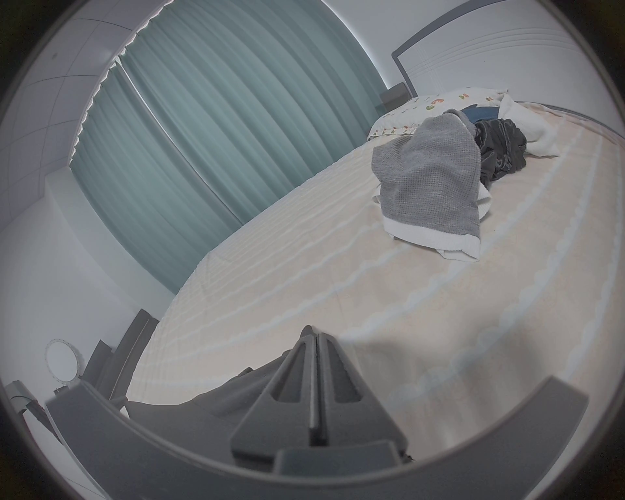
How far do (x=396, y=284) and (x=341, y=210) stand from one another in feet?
0.873

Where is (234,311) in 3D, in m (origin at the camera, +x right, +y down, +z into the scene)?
(-0.178, 0.140, 0.352)

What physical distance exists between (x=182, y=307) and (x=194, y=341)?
0.429 metres

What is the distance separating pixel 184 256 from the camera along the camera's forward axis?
5.446ft

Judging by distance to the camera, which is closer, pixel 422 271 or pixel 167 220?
pixel 422 271

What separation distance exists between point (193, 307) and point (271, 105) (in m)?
1.399

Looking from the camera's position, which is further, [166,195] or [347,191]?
[166,195]

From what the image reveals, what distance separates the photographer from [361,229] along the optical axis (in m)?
0.303

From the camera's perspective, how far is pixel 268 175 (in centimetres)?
129.1

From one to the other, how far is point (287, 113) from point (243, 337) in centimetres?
143.2

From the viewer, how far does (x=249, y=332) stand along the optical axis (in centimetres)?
27.1

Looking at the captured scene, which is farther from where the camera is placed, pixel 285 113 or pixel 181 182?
pixel 181 182

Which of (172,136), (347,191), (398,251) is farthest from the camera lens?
(172,136)

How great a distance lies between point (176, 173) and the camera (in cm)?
119.3

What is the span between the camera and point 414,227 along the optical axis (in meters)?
0.192

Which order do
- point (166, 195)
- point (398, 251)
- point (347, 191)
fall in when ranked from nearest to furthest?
point (398, 251) → point (347, 191) → point (166, 195)

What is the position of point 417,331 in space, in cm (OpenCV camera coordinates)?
(9.9, 7.6, 13.4)

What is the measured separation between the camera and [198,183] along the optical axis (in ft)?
4.158

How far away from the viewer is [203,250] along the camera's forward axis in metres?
1.624

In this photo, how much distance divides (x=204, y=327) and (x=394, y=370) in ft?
1.481

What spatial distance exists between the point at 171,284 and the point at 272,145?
218.9cm

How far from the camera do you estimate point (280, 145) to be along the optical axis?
1.183 meters

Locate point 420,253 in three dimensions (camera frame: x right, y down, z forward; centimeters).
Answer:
(13.7, 0.4, 19.3)
